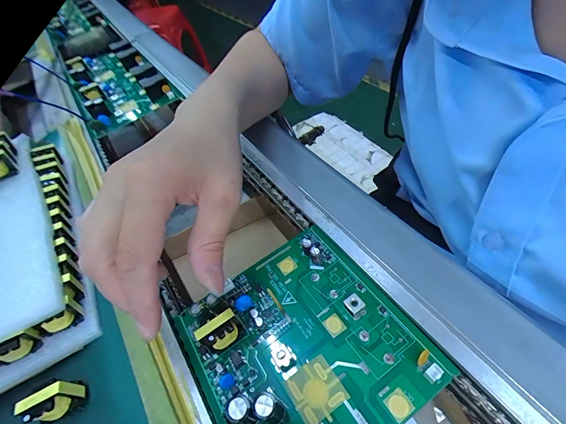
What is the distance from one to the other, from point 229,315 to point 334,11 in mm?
238

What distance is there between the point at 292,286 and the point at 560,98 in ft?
0.57

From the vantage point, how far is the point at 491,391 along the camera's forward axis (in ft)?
0.52

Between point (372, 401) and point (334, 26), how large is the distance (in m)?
0.27

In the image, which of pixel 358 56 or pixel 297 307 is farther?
pixel 358 56

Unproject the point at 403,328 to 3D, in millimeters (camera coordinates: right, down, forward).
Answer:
(72, 70, 190)

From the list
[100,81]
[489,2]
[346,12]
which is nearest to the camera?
[489,2]

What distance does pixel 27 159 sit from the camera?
11.39 inches

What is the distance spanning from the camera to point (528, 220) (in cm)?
17.4

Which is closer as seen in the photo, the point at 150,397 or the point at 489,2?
the point at 489,2

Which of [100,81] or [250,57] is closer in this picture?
[250,57]

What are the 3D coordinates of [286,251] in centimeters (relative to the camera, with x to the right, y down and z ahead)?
(0.3, 3.0, 23.9)

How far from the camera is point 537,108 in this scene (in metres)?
0.15

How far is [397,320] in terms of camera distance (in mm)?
193

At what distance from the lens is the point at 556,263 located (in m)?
0.17

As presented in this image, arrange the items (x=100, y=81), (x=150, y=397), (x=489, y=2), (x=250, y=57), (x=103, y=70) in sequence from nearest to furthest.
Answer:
(x=489, y=2) → (x=150, y=397) → (x=250, y=57) → (x=100, y=81) → (x=103, y=70)

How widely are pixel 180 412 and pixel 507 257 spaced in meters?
0.21

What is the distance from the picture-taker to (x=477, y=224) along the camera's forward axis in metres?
0.20

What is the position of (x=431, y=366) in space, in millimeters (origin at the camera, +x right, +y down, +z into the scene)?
(80, 83, 170)

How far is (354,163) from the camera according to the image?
3.107 ft

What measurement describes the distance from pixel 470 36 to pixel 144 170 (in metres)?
0.17

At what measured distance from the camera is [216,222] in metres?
0.17

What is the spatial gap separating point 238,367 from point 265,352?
18 millimetres
